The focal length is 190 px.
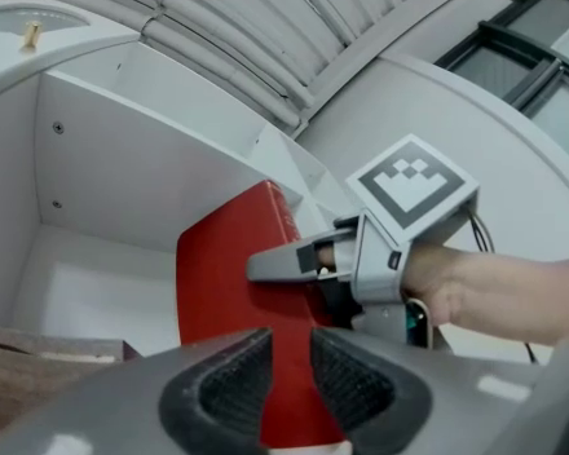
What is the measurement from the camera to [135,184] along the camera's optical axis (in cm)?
22.1

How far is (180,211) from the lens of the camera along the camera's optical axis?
0.282 metres

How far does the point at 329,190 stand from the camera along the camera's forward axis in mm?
676

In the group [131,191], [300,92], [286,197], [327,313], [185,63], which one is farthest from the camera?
[300,92]

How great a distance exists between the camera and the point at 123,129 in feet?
0.552

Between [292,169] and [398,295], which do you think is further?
[292,169]

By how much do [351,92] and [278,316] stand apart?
5.051 ft

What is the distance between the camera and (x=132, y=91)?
33.1cm

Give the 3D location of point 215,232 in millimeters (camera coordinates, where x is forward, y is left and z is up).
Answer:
(245, 90, -6)

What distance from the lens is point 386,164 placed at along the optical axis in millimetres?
123

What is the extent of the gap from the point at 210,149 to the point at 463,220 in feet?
0.904

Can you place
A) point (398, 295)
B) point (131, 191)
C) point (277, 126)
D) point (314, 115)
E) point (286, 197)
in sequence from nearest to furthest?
point (398, 295) → point (131, 191) → point (286, 197) → point (277, 126) → point (314, 115)

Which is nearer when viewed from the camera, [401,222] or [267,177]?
[401,222]

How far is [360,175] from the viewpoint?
0.430 feet

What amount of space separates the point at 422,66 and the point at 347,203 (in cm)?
108.5

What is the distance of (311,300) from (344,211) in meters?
0.500

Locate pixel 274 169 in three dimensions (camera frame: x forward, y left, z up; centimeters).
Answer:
(42.7, 2.2, 12.9)

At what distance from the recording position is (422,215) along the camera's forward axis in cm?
9.7

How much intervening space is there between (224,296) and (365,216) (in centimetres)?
16.1

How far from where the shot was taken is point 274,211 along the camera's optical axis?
0.694 ft

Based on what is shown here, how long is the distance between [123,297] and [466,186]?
1.346 ft

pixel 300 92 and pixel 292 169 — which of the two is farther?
pixel 300 92

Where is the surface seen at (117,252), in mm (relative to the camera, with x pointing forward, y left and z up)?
(271, 283, -42)
